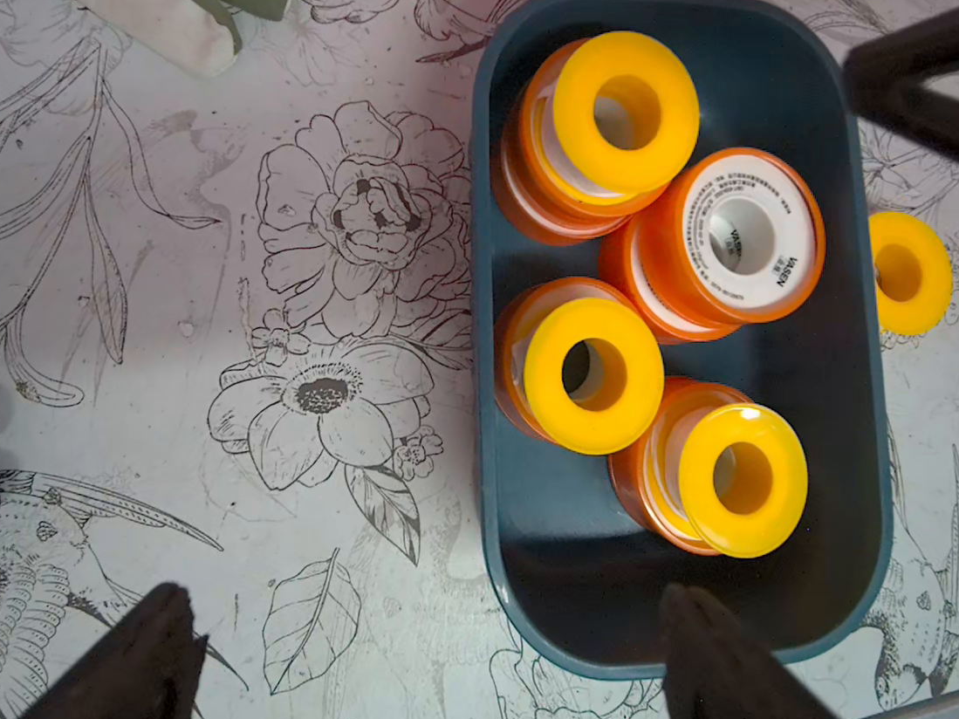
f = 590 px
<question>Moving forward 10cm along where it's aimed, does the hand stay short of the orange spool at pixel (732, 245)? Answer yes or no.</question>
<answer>yes</answer>
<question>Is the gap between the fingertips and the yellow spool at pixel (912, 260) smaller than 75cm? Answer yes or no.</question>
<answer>yes</answer>
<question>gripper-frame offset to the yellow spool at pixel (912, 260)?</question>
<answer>24.0cm right, 3.4cm down and 20.8cm forward</answer>
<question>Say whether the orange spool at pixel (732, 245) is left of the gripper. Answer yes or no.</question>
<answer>no</answer>
